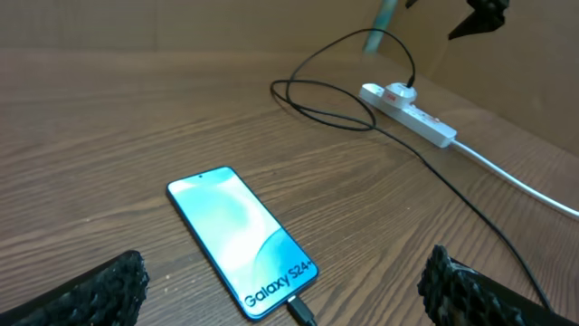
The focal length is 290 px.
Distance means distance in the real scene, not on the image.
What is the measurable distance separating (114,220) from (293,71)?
1.664ft

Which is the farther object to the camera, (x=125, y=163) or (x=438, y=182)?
(x=438, y=182)

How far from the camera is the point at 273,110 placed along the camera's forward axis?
49.0cm

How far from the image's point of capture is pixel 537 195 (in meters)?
0.477

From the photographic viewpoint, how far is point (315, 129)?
476 mm

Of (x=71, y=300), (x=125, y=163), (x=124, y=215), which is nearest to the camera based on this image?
(x=71, y=300)

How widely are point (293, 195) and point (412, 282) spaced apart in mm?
150

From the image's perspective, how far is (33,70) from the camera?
0.405 metres

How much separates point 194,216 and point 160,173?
0.075 metres

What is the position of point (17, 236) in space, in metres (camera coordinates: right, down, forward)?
(-0.208, 0.056, 0.223)

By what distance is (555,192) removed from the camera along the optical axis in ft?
1.698

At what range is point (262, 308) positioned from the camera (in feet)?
0.724

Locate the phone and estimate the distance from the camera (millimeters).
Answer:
[242,239], 264 millimeters

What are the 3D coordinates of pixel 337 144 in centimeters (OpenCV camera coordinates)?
(7.4, -3.0, 45.4)

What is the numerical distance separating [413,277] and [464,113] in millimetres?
600

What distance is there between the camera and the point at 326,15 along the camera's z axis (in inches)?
30.93

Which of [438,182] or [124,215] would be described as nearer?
[124,215]

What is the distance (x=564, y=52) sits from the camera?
67.3 cm

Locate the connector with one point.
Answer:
(300, 313)
